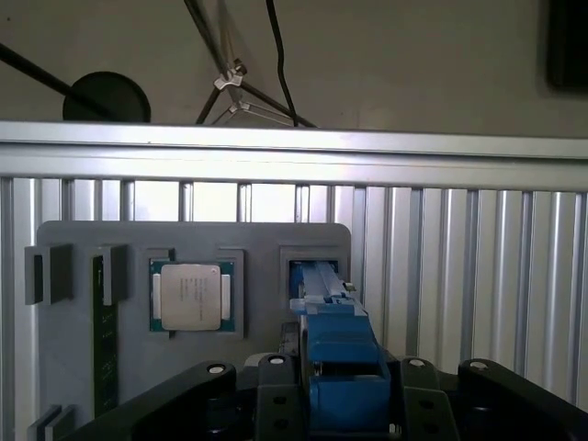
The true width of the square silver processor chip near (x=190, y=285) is 0.037 metres.
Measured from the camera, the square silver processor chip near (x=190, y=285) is 0.222 metres away.
